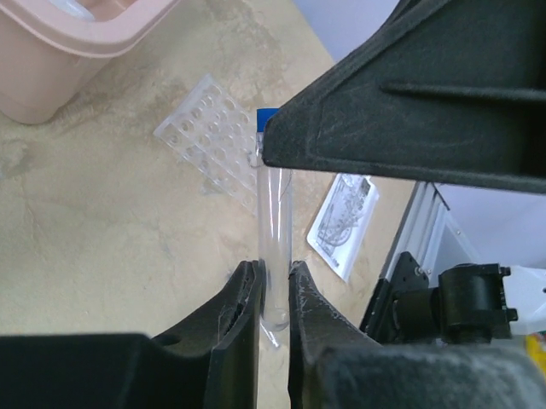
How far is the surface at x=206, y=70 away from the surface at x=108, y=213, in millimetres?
Looks like 201 millimetres.

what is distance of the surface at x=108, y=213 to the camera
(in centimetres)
The camera is 29.9 centimetres from the surface at x=108, y=213.

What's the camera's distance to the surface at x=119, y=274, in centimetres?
The depth is 29.0 centimetres.

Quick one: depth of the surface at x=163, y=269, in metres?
Roughly 0.313 metres from the viewpoint.

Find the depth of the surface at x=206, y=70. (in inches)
I'd estimate 16.2 inches.

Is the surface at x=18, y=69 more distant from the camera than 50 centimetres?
No.

